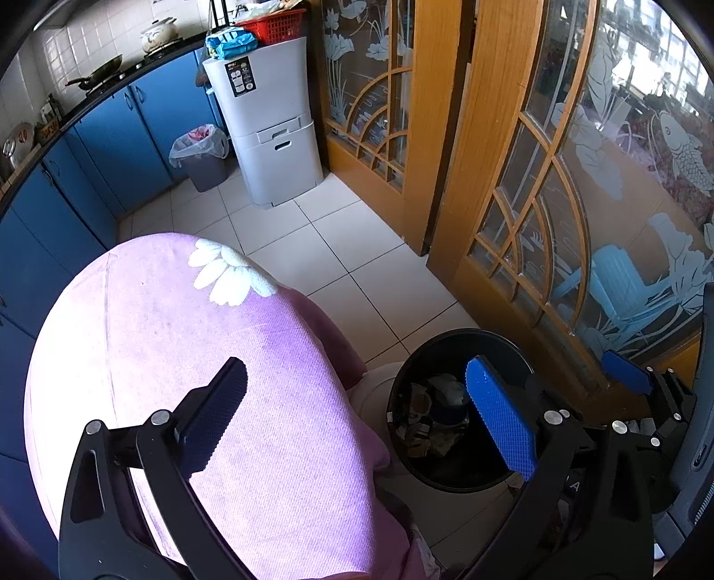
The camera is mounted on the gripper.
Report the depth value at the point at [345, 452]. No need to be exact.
16 cm
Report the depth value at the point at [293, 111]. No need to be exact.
85 cm
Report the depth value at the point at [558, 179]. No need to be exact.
36 cm
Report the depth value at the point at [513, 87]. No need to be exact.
32 cm
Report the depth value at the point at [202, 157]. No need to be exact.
108 cm
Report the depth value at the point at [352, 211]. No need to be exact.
109 cm
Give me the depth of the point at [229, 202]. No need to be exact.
118 cm
